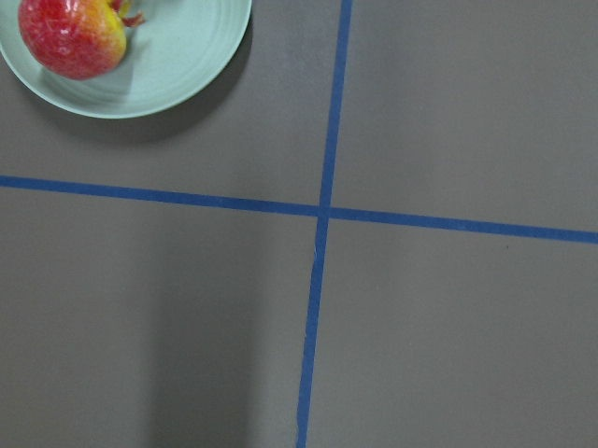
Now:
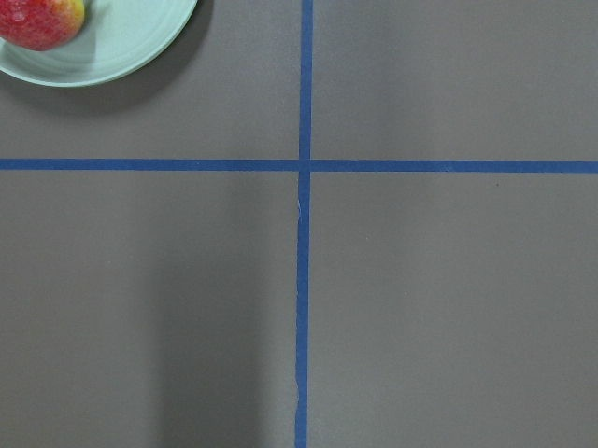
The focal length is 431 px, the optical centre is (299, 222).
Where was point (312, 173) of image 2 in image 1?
[330, 219]
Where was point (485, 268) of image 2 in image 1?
[488, 327]
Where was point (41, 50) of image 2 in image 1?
[80, 80]
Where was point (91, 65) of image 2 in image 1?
[126, 97]
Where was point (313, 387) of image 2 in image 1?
[313, 429]
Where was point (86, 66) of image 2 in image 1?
[121, 97]
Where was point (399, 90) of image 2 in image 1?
[420, 148]
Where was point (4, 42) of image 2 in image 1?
[42, 68]
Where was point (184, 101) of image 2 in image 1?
[213, 139]
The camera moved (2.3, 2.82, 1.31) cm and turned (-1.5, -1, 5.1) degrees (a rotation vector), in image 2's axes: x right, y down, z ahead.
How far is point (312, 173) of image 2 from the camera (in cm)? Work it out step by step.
In image 1: (330, 219)
Lens distortion: small
With the camera's turn undone = (330, 219) rotated by (1.5, 1, -5.1) degrees = (337, 205)
Parallax in y = 205 - 173 = 32 px
Pixels from centre = 205 - 222 = -17 px
Depth = (focal length * move down - pixels from centre * move ahead) / parallax = (431 * 2.82 - (-17) * 1.31) / 32 = (1215.42 - (-22.27)) / 32 = 1237.69 / 32 = 38.7 cm
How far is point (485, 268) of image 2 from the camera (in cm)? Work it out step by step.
In image 1: (488, 327)
Lens distortion: small
With the camera's turn undone = (488, 327) rotated by (1.5, 1, -5.1) degrees = (504, 298)
Parallax in y = 298 - 268 = 30 px
Pixels from centre = 298 - 222 = 76 px
Depth = (focal length * move down - pixels from centre * move ahead) / parallax = (431 * 2.82 - 76 * 1.31) / 30 = (1215.42 - 99.56) / 30 = 1115.86 / 30 = 37.2 cm
